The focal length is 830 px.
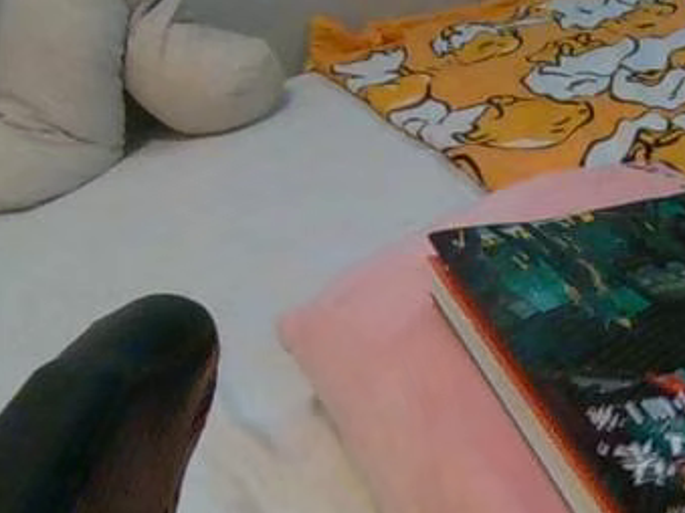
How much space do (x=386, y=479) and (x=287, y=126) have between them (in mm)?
788

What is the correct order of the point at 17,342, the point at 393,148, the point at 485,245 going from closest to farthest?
the point at 485,245
the point at 17,342
the point at 393,148

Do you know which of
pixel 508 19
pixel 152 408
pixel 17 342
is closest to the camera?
pixel 152 408

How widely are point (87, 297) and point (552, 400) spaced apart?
0.582 meters

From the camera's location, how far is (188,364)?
9.4 centimetres

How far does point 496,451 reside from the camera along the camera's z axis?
0.281 m

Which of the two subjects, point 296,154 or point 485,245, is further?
point 296,154

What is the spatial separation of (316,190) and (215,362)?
0.755 metres

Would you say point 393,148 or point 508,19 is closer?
point 393,148

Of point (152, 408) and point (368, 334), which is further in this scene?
point (368, 334)

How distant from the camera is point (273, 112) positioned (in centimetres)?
114.9

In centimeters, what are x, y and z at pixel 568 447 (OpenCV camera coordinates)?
(7.1, 6.0, 25.5)

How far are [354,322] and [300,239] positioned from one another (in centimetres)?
35.1

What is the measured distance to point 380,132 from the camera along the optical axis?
96.1 cm

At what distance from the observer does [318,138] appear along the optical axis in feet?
3.288

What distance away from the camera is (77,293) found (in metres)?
0.781

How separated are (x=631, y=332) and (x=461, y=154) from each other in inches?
21.23

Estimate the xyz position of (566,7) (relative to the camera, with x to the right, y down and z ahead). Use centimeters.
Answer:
(33.9, -37.6, 122.0)

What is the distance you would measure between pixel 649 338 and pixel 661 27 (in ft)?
2.775

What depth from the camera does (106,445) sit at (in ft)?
0.240

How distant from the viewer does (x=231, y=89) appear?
1.090 meters

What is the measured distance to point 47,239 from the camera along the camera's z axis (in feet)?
3.059

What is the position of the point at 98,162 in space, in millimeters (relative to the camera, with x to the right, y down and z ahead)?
(-314, -122, 1100)
